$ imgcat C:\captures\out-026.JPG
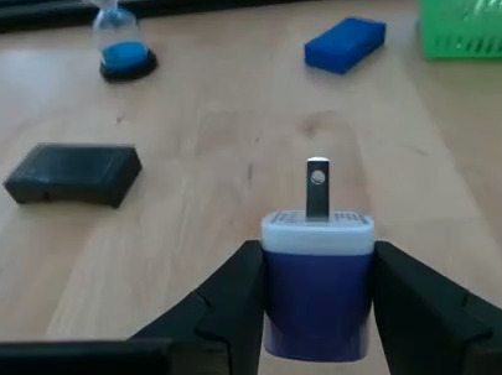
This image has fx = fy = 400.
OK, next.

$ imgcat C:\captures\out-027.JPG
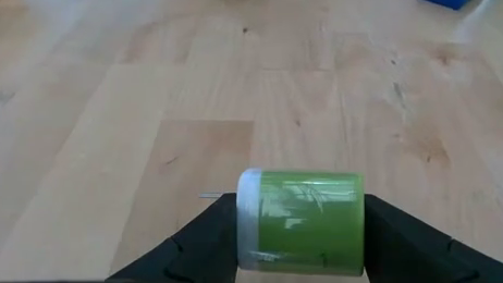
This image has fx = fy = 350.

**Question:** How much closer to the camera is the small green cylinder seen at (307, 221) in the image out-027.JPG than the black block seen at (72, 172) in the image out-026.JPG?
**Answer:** 12.8 centimeters

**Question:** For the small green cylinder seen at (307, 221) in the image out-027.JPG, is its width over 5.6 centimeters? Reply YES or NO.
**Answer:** NO

